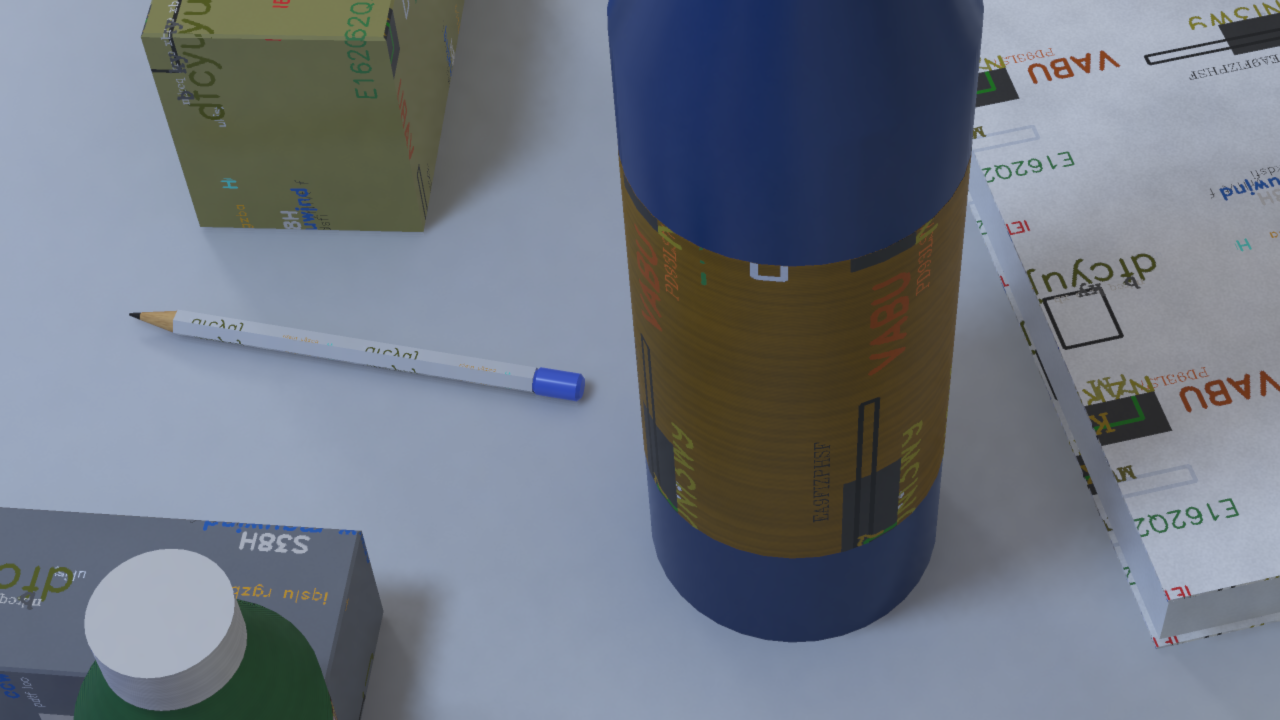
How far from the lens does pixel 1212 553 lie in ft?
1.849

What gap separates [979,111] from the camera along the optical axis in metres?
0.660

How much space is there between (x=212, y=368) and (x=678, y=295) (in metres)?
0.207

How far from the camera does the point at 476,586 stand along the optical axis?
59.7cm

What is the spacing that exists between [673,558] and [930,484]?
2.76 inches

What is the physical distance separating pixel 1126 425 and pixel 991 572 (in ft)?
0.170

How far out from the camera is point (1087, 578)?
1.931 ft

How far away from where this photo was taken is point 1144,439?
0.586 meters

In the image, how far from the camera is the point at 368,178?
65.5 centimetres

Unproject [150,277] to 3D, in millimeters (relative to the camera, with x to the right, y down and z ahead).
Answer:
(-144, -24, 669)

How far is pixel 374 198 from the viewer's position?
662 mm

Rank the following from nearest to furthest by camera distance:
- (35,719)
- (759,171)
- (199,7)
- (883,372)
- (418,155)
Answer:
(759,171)
(883,372)
(35,719)
(199,7)
(418,155)

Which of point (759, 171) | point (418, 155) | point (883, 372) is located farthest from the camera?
point (418, 155)

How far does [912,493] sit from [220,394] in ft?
0.680

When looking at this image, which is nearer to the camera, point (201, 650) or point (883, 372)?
point (201, 650)

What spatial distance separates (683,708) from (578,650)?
0.032 m

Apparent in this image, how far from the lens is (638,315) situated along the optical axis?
516mm

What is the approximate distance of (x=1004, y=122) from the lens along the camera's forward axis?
0.656 meters

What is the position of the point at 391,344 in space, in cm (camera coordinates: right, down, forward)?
(-7.0, -0.4, 63.9)

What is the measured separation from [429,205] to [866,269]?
241 mm

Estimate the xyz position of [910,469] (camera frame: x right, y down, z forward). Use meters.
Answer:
(0.064, 0.026, 0.539)

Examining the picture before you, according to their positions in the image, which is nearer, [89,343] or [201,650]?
[201,650]

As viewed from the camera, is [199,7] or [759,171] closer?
[759,171]
